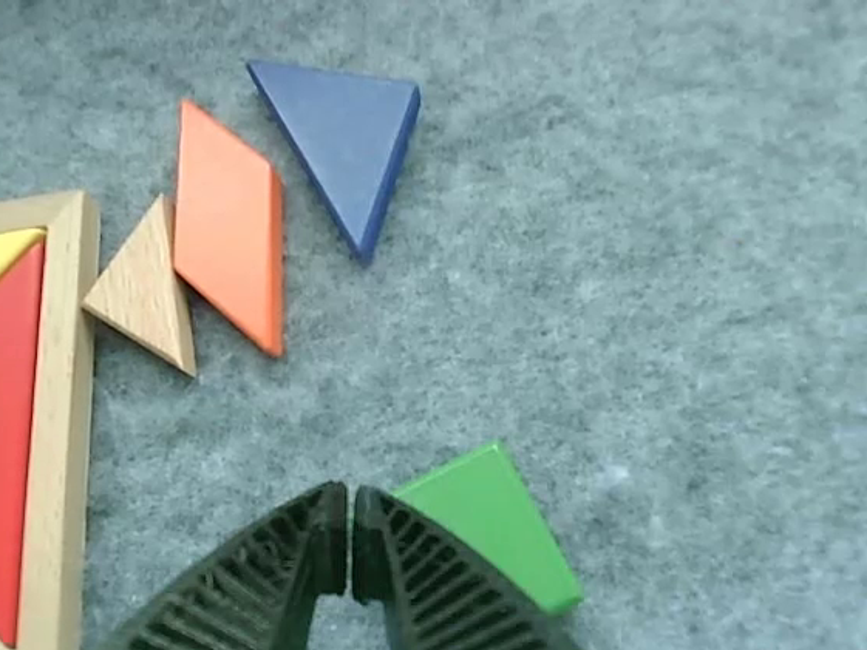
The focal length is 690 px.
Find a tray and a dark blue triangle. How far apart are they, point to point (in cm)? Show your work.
Tray: at (65, 463), depth ≈ 15.5 cm
Dark blue triangle: at (342, 139), depth ≈ 16.8 cm
Difference across the image ≈ 9.7 cm
Depth difference = 16.8 - 15.5 = 1.3 cm
Distance = √(difference across the image² + depth difference²) = √(9.7² + 1.3²) = 9.8 cm
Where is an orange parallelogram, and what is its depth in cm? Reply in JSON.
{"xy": [226, 224], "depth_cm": 16.8}
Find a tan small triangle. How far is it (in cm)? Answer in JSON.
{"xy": [144, 294], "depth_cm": 16.6}
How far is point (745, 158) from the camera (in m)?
0.164
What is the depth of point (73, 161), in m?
0.193
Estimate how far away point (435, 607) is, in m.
0.094
